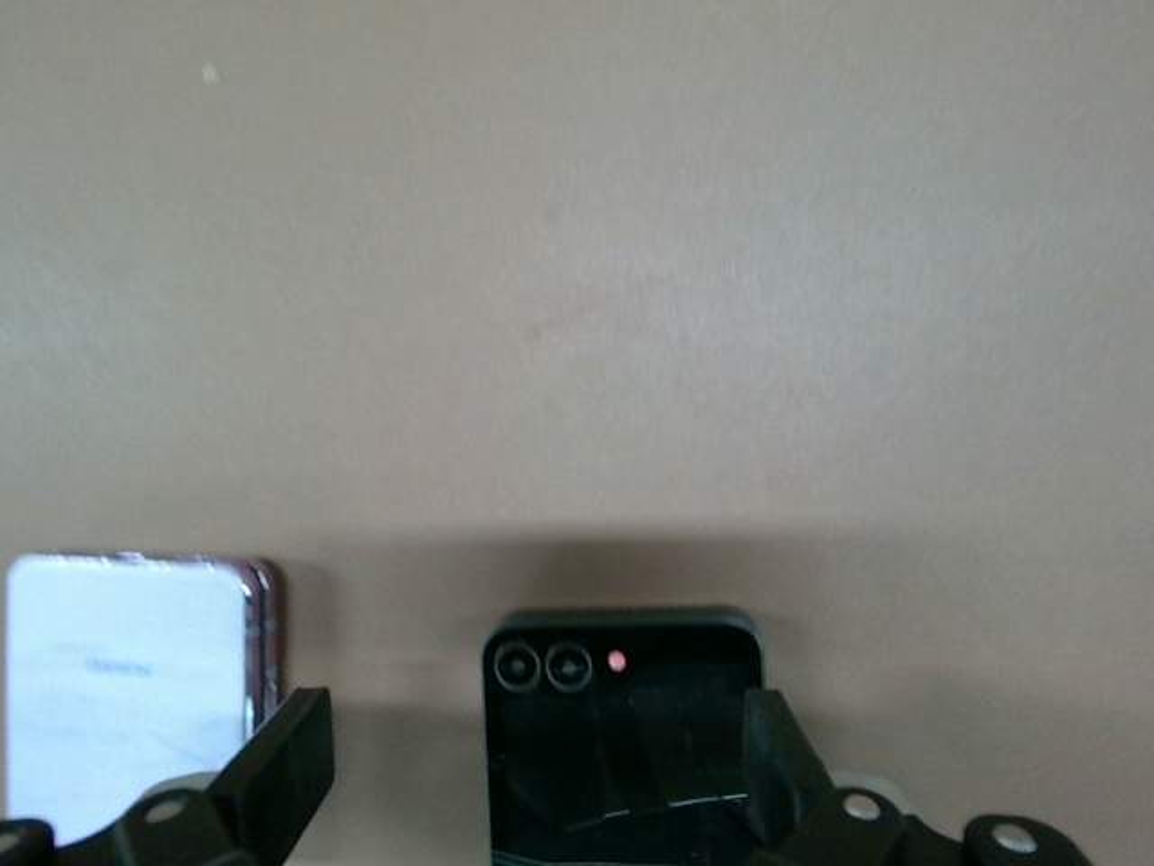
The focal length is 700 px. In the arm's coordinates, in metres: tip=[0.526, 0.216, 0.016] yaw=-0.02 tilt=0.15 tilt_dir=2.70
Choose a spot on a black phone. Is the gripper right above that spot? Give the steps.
Black phone: at (622, 724)
Spot straight below the gripper: (544, 693)
Offset right in the picture ≈ 0.019 m
Offset up in the picture ≈ -0.008 m
Picture right, in the arm's axes = (cos(yaw), sin(yaw)) = (cos(-0.02), sin(-0.02)) = (1.000, -0.020)
Picture up, in the arm's axes = (-sin(yaw), cos(yaw)) = (0.020, 1.000)
Move = offset right × picture right + offset up × picture up = 0.019 × (1.000, -0.020) + (-0.008) × (0.020, 1.000) = (0.019, -0.008) m
Goal = tip + move = (0.526, 0.216) + (0.019, -0.008) = (0.545, 0.208) m
Distance to move = √(0.019² + (-0.008)²) = 0.021 m
Lined up (within 0.02 m)? 0.021 ≥ 0.02, so no
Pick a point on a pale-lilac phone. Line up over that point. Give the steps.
Pale-lilac phone: at (127, 693)
Spot straight below the gripper: (544, 693)
Offset right in the picture ≈ -0.117 m
Offset up in the picture ≈ -0.005 m
Picture right, in the arm's axes = (cos(yaw), sin(yaw)) = (cos(-0.02), sin(-0.02)) = (1.000, -0.020)
Picture up, in the arm's axes = (-sin(yaw), cos(yaw)) = (0.020, 1.000)
Move = offset right × picture right + offset up × picture up = -0.117 × (1.000, -0.020) + (-0.005) × (0.020, 1.000) = (-0.117, -0.003) m
Goal = tip + move = (0.526, 0.216) + (-0.117, -0.003) = (0.409, 0.213) m
Distance to move = √((-0.117)² + (-0.003)²) = 0.117 m
Lined up before moving (within 0.02 m)? 0.117 ≥ 0.02, so no
